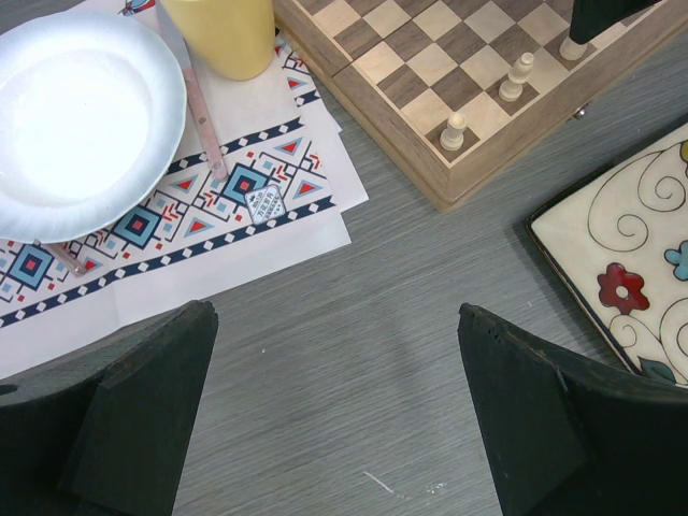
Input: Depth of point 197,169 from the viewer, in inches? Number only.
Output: 14.1
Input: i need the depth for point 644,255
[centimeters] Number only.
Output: 30.4
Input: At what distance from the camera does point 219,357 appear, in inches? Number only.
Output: 12.7
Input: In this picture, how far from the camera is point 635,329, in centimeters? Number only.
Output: 28.9
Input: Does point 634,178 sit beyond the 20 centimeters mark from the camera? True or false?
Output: true
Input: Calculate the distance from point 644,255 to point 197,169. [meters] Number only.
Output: 0.356
